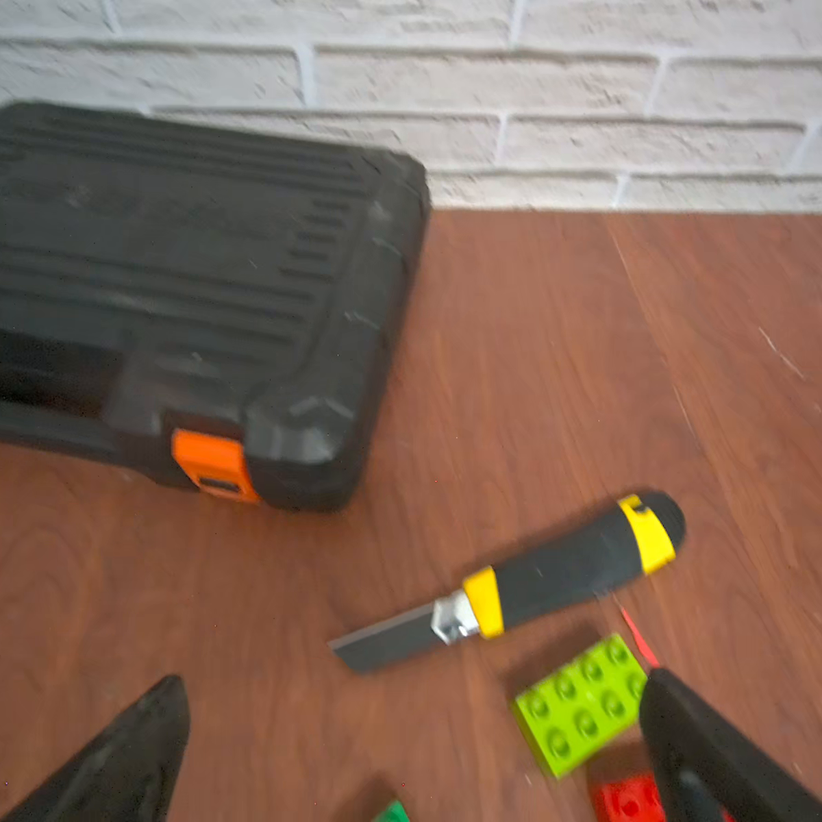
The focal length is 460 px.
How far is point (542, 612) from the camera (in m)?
0.247
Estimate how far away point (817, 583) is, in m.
0.273
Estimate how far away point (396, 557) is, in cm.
27.3
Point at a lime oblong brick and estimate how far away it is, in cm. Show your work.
Location: (579, 704)
Edge pixels: (529, 744), (642, 668)
Size in pixels = sqrt((642 - 529)^2 + (744 - 668)^2) = 136 px
Real size ≈ 6.6 cm
Distance from the camera = focal length * real size / size in pixels = 460 * 6.6 / 136 = 22.3 cm
